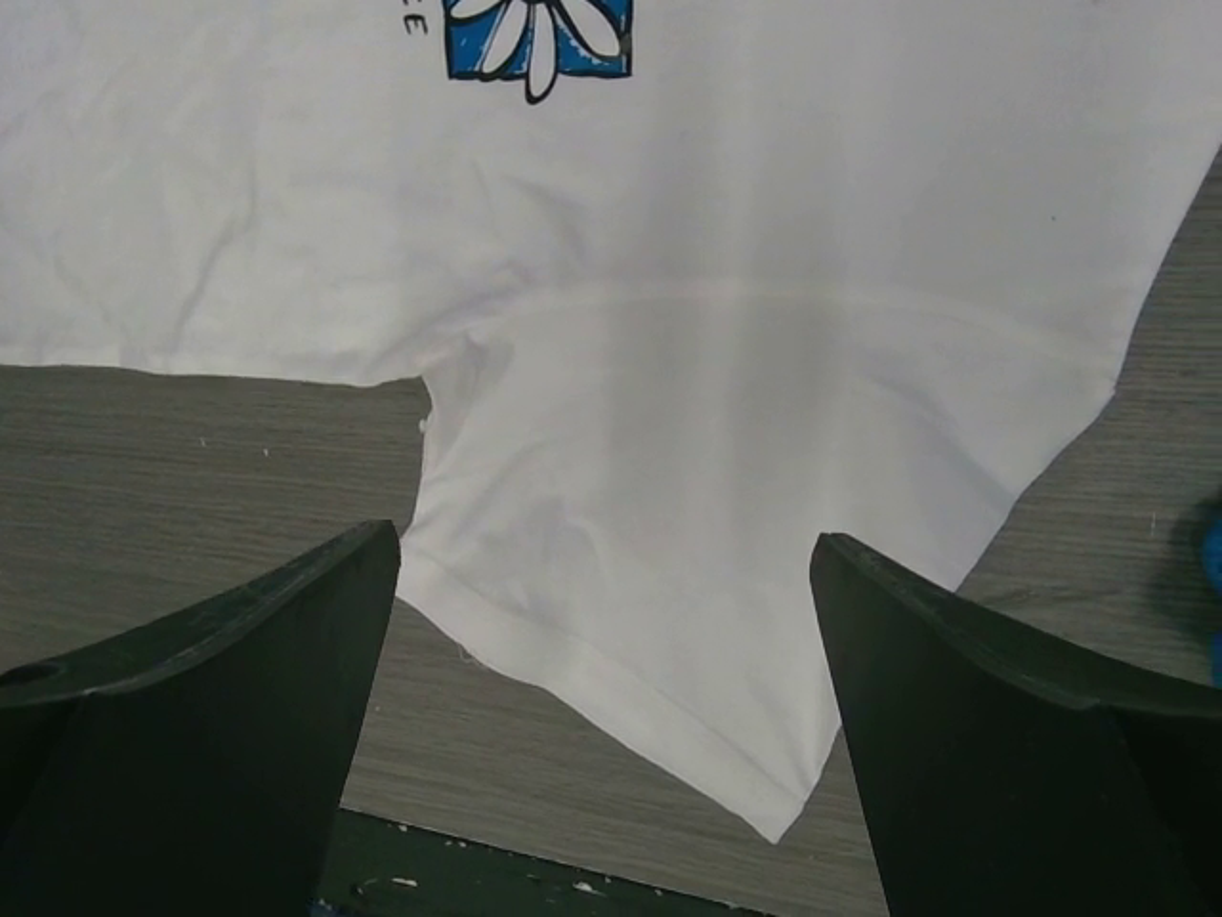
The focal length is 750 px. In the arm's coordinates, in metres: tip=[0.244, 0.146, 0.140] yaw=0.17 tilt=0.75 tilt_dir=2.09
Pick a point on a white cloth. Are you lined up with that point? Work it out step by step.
White cloth: at (795, 277)
Spot straight below the gripper: (716, 449)
Offset right in the picture ≈ 0.024 m
Offset up in the picture ≈ 0.060 m
Picture right, in the arm's axes = (cos(yaw), sin(yaw)) = (cos(0.17), sin(0.17)) = (0.986, 0.169)
Picture up, in the arm's axes = (-sin(yaw), cos(yaw)) = (-0.169, 0.986)
Move = offset right × picture right + offset up × picture up = 0.024 × (0.986, 0.169) + 0.060 × (-0.169, 0.986) = (0.014, 0.063) m
Goal = tip + move = (0.244, 0.146) + (0.014, 0.063) = (0.258, 0.209) m
Length of the move = √(0.014² + 0.063²) = 0.065 m
Lined up (within 0.02 m)? 0.065 ≥ 0.02, so no
